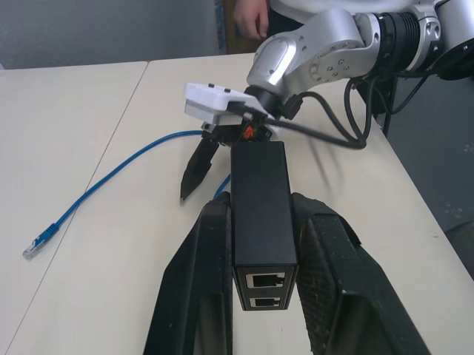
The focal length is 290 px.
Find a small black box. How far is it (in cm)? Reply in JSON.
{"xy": [265, 260], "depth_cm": 7.5}
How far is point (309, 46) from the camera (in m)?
0.26
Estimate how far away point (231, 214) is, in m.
0.08
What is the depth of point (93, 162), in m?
0.38
